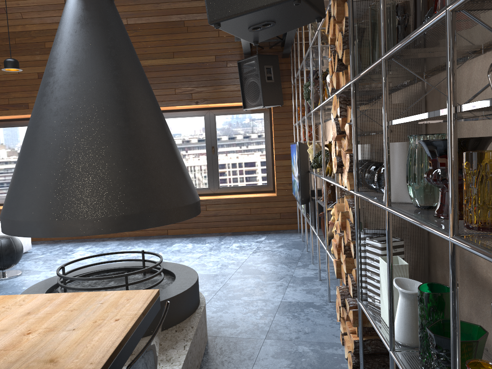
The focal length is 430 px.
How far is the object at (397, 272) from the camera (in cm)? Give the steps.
Opposite edges: (385, 256), (385, 323)
Actual size ≈ 30.5 cm
Size in the image = 323 - 256 = 67 px
Depth = focal length × actual size / size in the image = 430 × 30.5 / 67 = 195.7 cm
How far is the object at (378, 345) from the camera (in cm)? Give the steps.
Opposite edges: (350, 347), (415, 349)
Actual size ≈ 35.2 cm
Size in the image = √((415 - 350)² + (349 - 347)²) = 65 px
Depth = focal length × actual size / size in the image = 430 × 35.2 / 65 = 232.9 cm
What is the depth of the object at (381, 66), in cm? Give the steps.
Opposite edges: (349, 81), (406, 68)
Actual size ≈ 30.7 cm
Size in the image = √((406 - 349)² + (81 - 68)²) = 58 px
Depth = focal length × actual size / size in the image = 430 × 30.7 / 58 = 227.6 cm
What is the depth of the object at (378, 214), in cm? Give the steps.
Opposite edges: (360, 219), (405, 221)
Actual size ≈ 24.4 cm
Size in the image = √((405 - 360)² + (221 - 219)²) = 45 px
Depth = focal length × actual size / size in the image = 430 × 24.4 / 45 = 233.2 cm
